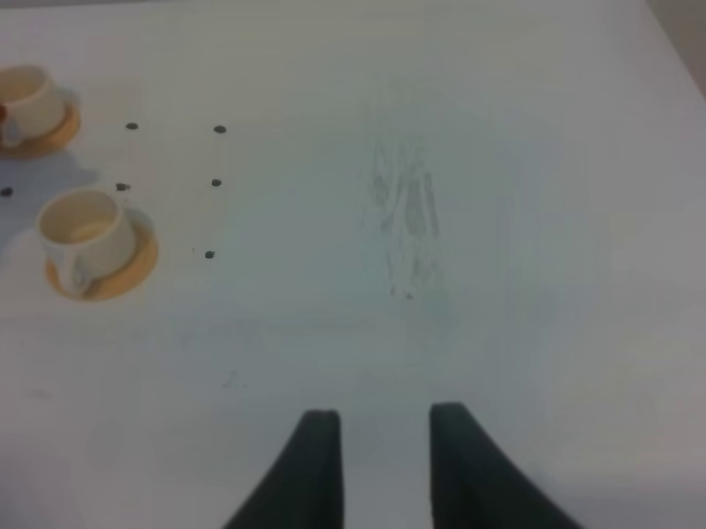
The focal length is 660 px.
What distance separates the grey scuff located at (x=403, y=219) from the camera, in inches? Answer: Approx. 18.9 inches.
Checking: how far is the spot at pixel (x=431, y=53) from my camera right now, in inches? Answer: Approx. 24.0 inches.
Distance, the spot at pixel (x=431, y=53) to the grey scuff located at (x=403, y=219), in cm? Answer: Approx. 21.0 centimetres.
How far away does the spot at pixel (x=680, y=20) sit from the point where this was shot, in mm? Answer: Approx. 628 millimetres.
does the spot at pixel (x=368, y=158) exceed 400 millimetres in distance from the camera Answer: Yes.
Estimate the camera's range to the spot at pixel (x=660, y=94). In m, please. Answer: Approx. 0.561 metres.
